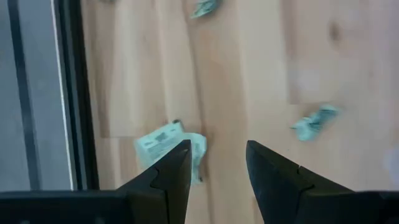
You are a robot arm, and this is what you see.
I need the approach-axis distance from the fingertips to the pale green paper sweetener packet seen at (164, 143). 10.9 cm.
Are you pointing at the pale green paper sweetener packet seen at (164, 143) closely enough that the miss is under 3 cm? No.
